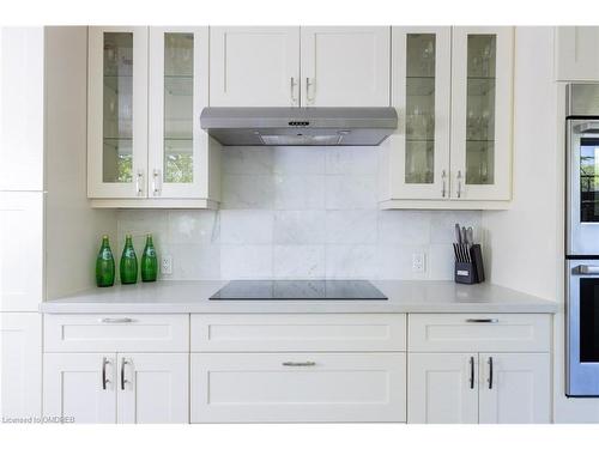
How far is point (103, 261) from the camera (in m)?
2.131
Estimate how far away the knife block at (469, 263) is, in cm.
229.1
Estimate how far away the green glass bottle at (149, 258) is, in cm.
232.2
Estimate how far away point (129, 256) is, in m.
2.271
